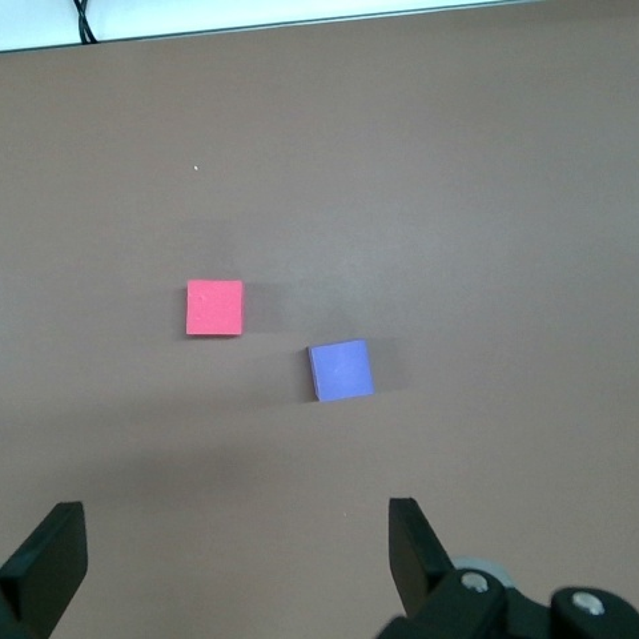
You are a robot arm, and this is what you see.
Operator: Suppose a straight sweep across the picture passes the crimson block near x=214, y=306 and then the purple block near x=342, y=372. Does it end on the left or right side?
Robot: Right
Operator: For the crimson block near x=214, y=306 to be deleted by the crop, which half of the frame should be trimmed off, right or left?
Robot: Left
